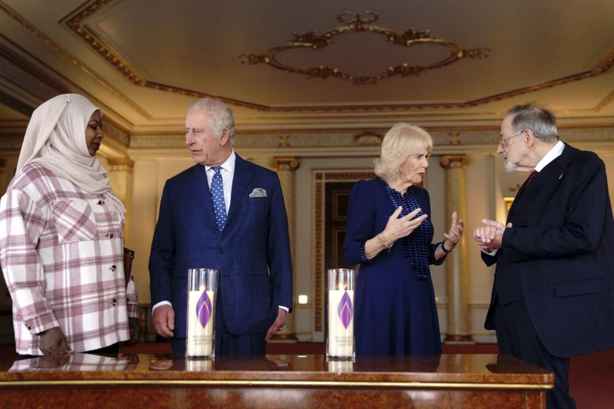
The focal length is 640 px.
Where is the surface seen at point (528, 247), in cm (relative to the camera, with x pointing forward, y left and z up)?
(216, -75, -15)

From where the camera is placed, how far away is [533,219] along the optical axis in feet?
7.53

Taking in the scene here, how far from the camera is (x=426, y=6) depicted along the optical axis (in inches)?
227

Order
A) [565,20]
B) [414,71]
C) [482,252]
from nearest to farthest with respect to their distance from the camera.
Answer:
[482,252], [565,20], [414,71]

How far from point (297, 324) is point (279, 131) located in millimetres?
2971

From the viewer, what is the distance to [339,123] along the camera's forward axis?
9695 mm

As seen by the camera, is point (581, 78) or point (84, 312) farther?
point (581, 78)

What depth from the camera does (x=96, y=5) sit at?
222 inches

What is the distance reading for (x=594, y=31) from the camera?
632cm

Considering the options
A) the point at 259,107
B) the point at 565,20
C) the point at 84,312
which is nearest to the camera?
the point at 84,312

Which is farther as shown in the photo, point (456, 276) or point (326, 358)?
point (456, 276)

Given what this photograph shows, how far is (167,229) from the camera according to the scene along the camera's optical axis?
8.23ft

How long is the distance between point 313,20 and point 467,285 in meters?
5.03

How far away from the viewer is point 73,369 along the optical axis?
147cm

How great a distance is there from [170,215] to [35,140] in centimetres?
56

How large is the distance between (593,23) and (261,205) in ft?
16.1

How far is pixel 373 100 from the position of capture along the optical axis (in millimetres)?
8898

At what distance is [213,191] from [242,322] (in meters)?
0.53

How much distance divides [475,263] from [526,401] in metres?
8.46

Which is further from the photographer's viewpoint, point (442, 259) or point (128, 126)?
point (128, 126)

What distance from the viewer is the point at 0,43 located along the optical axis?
626cm

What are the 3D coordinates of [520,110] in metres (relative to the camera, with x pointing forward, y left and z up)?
(2.49, -0.83, 0.37)

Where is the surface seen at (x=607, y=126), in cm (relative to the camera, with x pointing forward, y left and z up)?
(948, -444, 115)
